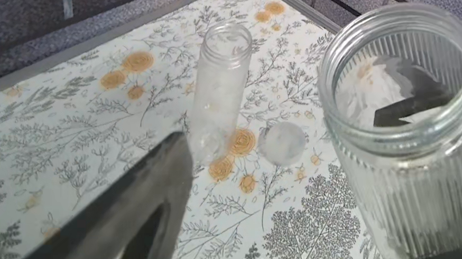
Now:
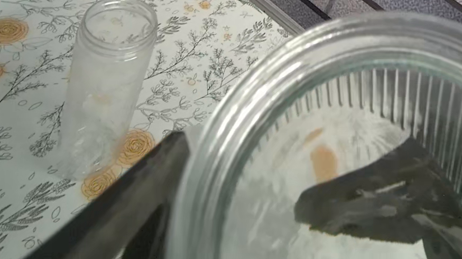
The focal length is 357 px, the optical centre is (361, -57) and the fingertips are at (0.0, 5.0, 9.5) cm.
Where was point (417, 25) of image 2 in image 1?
[418, 7]
